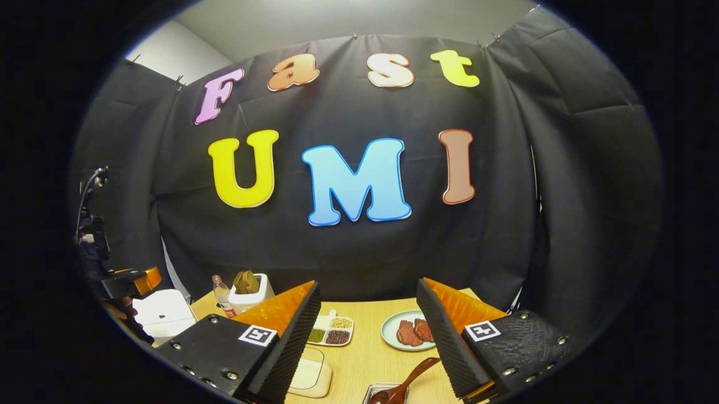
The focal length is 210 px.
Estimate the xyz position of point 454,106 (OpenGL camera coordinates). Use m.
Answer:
(0.376, 0.427, -0.644)

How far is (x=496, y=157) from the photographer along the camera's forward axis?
2.124 ft

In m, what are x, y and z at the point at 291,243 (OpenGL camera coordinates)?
(-0.249, -0.172, -0.689)

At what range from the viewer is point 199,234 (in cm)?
66.8

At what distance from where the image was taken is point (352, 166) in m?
0.67

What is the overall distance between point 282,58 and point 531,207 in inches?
51.49

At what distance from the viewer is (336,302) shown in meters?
0.68

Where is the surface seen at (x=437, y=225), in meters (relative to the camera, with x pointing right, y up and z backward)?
(0.283, -0.098, -0.685)

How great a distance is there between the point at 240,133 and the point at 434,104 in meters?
0.78

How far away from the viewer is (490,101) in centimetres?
62.7

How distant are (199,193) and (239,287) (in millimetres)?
489

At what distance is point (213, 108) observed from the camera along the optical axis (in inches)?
24.33

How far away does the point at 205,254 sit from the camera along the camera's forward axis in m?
0.68

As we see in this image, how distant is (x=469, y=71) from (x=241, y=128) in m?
1.04

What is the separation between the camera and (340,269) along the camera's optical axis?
695 mm

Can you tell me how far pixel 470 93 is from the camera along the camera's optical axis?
63.6 centimetres

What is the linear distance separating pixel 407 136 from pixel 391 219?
13.24 inches

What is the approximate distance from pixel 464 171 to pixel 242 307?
3.000 feet
